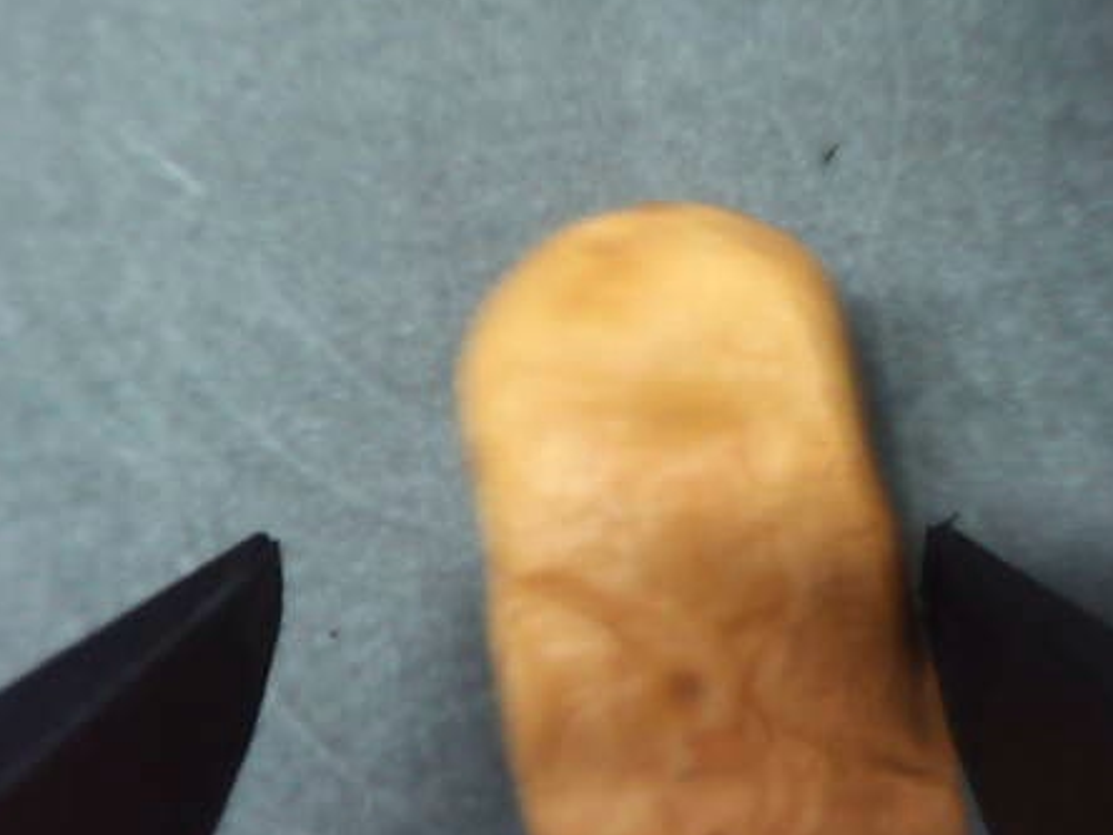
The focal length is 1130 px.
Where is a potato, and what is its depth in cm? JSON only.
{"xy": [723, 720], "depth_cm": 11.8}
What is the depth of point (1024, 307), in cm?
17.3
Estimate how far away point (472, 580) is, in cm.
16.4
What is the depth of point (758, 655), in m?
0.12
